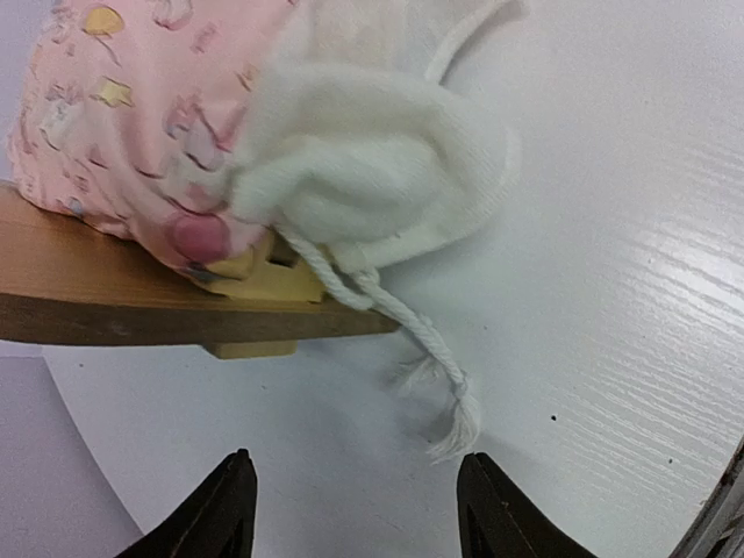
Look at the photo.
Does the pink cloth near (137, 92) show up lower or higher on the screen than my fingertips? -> Higher
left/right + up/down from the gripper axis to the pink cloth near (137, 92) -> Left by 61 millimeters, up by 94 millimeters
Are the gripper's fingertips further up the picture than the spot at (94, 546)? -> Yes
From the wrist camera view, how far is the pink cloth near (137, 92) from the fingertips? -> Roughly 118 millimeters
